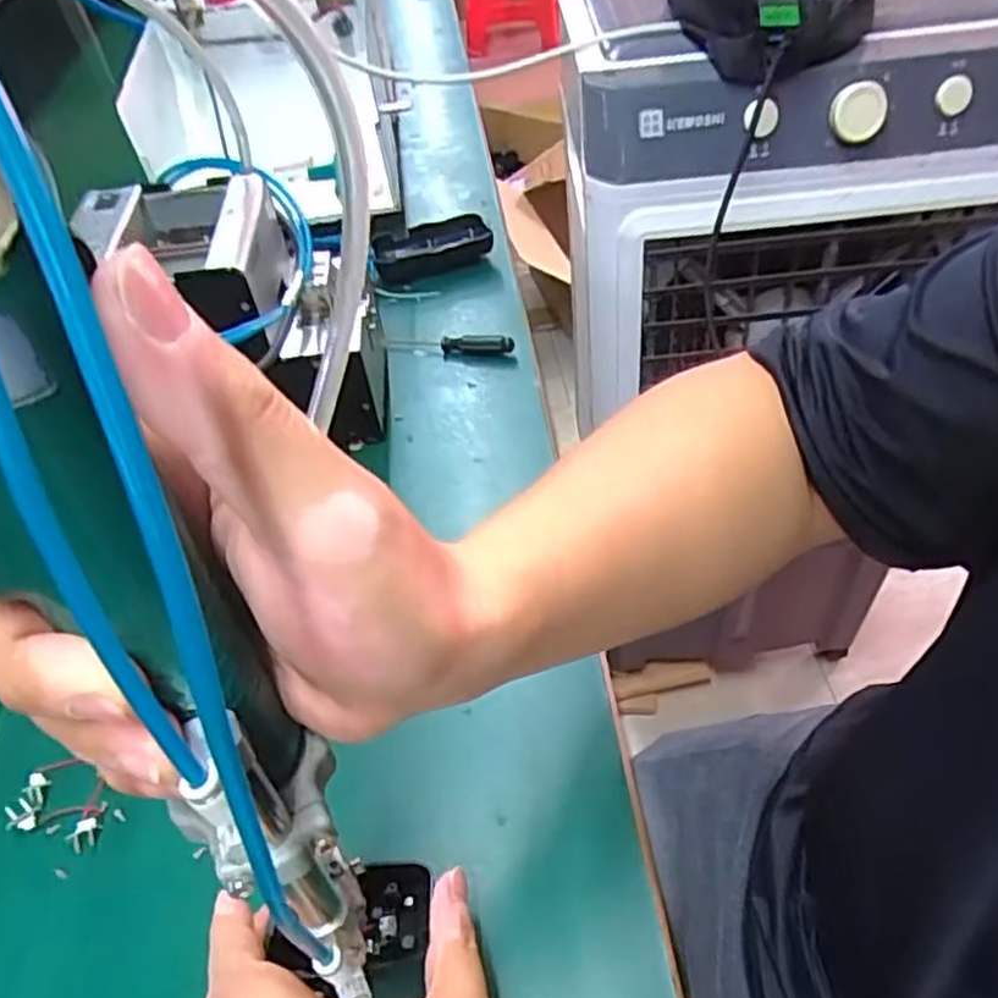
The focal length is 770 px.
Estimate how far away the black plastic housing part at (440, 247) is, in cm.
72.9
